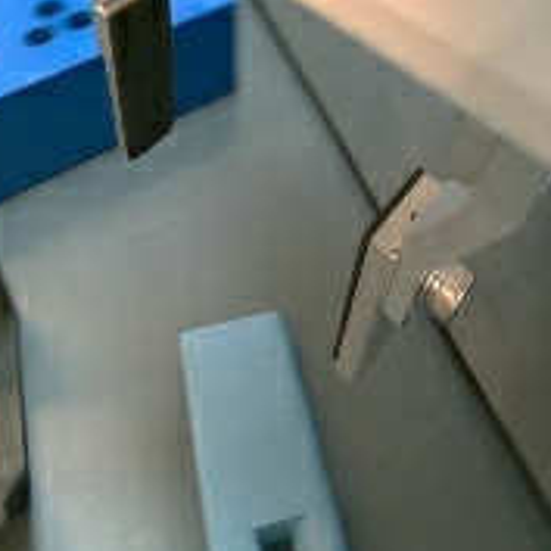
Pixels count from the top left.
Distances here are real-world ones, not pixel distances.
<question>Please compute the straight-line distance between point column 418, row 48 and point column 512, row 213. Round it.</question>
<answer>0.03 meters</answer>
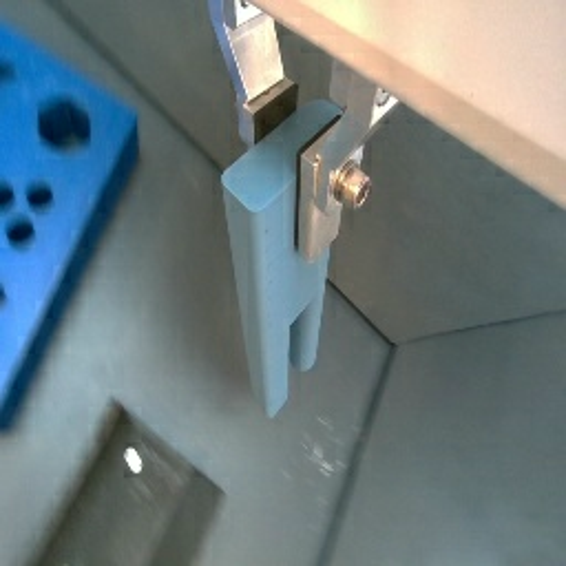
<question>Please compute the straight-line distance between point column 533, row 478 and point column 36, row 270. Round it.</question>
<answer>0.44 meters</answer>
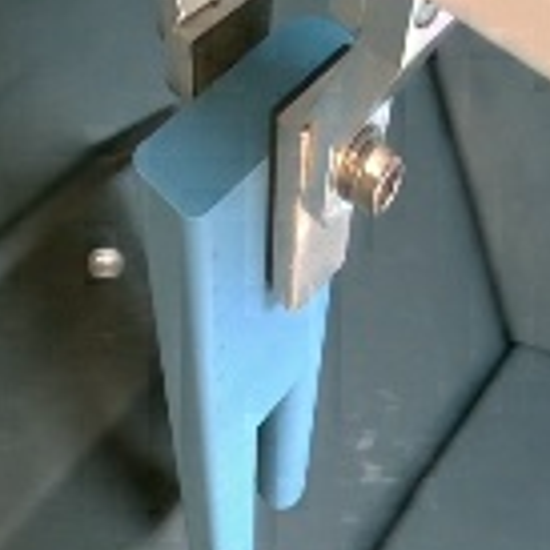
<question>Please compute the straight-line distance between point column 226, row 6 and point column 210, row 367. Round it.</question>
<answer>0.06 meters</answer>
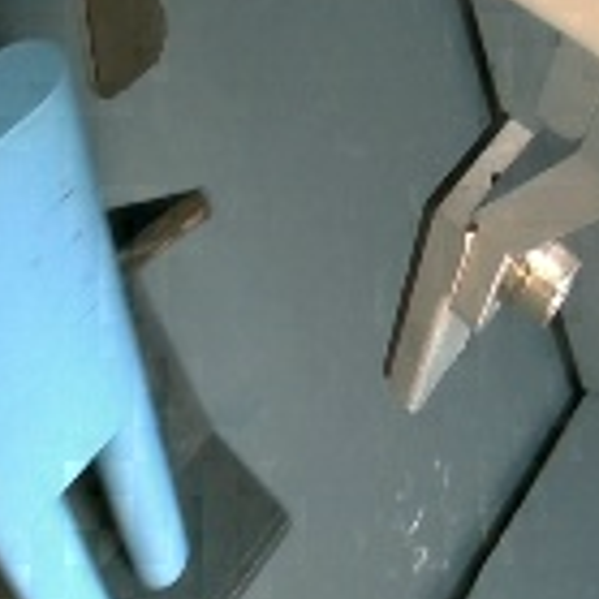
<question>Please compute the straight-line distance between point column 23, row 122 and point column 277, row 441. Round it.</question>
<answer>0.19 meters</answer>
